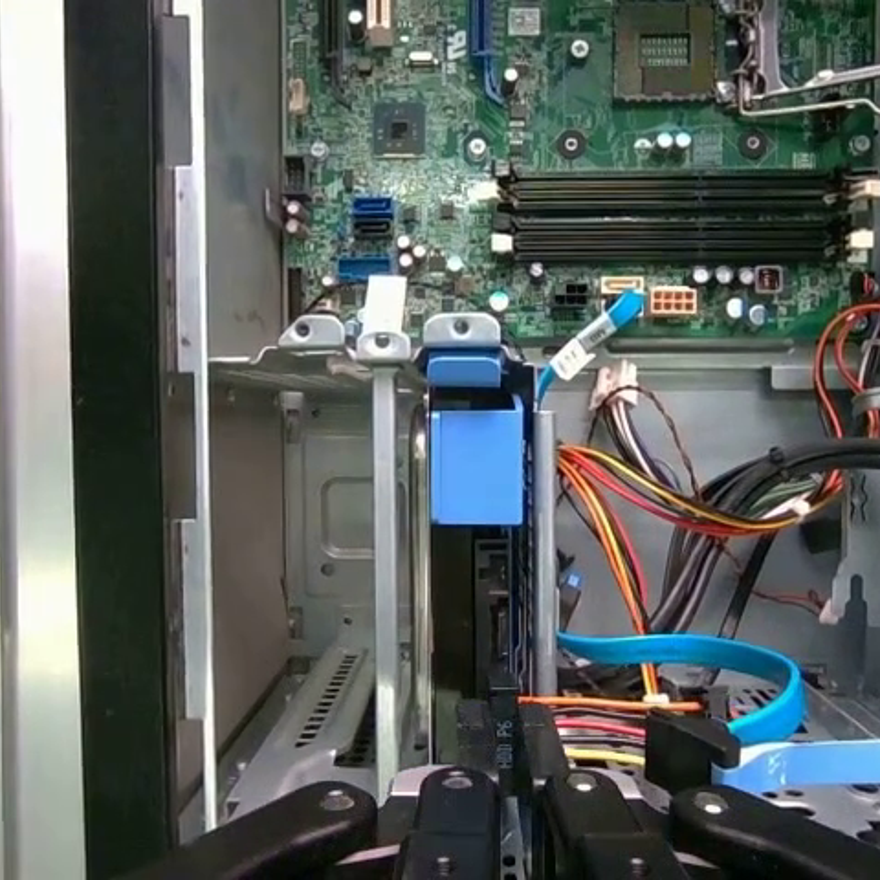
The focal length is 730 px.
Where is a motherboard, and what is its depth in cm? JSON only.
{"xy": [532, 156], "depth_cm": 29.9}
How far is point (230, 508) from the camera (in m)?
0.244
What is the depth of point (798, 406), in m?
0.312
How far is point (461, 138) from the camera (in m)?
0.300
